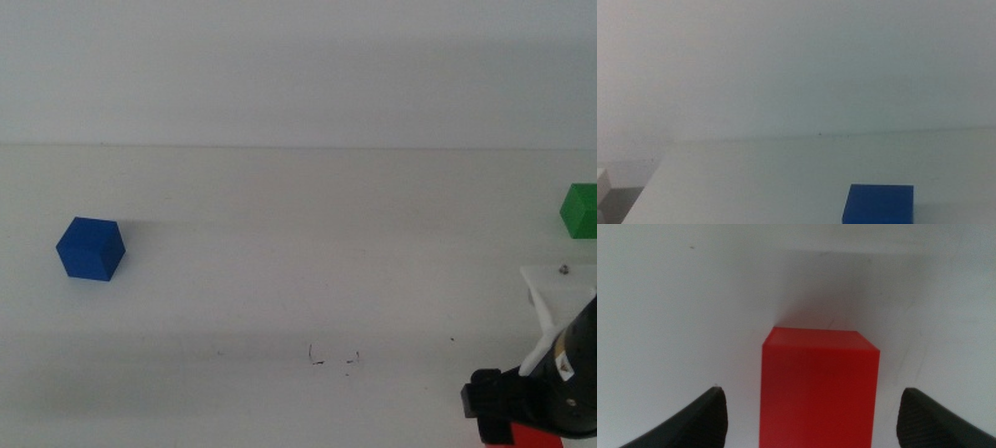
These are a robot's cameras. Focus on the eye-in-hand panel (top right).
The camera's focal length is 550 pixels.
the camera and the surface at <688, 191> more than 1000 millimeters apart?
No
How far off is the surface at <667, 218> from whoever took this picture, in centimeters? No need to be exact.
About 51 centimeters
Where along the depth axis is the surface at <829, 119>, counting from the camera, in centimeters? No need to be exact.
About 63 centimeters
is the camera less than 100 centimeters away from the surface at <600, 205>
Yes
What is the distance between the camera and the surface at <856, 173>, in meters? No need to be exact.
About 0.55 meters
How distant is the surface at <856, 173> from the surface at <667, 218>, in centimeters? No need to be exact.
About 18 centimeters
